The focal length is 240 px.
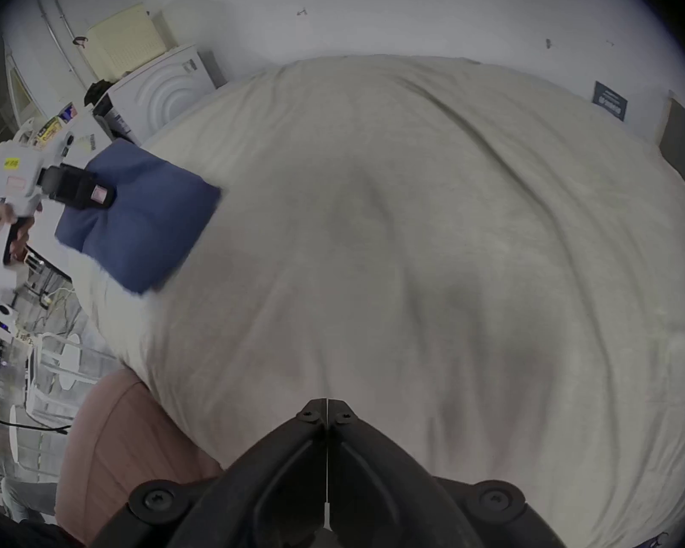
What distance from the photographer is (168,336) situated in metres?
0.206

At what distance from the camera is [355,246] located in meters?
0.201

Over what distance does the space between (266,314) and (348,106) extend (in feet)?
1.162

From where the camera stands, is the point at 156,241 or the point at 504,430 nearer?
the point at 504,430

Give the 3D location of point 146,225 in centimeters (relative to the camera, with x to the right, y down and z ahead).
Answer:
(-23.5, -6.5, 22.6)

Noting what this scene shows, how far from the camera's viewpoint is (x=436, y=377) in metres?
0.148

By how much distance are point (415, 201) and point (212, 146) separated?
1.288 ft

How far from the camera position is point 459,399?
0.138 m

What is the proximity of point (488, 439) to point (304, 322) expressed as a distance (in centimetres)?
16.1

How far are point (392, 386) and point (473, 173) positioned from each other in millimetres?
222

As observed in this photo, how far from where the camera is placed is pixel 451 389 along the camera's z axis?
142 mm

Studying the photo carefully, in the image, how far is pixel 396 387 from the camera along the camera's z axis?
0.493 feet

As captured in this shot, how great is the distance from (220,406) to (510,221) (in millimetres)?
301

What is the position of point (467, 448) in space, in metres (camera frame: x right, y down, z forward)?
(0.087, 0.114, 0.121)

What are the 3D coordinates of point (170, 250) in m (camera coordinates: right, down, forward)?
(-0.203, -0.032, 0.240)

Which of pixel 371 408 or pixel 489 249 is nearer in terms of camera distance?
pixel 371 408

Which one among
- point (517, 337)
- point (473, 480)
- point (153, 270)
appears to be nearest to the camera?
point (473, 480)

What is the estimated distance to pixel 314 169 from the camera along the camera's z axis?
26.2 cm

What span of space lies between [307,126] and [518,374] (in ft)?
1.287

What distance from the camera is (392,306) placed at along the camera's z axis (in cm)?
17.2

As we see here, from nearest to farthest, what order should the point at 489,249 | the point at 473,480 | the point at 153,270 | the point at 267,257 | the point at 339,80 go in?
the point at 473,480 → the point at 489,249 → the point at 267,257 → the point at 153,270 → the point at 339,80

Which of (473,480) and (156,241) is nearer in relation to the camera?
(473,480)

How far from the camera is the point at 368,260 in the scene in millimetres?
192
